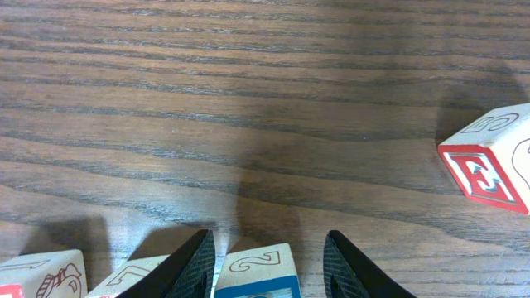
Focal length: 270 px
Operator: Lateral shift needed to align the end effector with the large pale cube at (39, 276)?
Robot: 8.2 centimeters to the left
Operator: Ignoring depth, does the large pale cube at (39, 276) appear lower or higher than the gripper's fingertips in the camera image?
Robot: lower
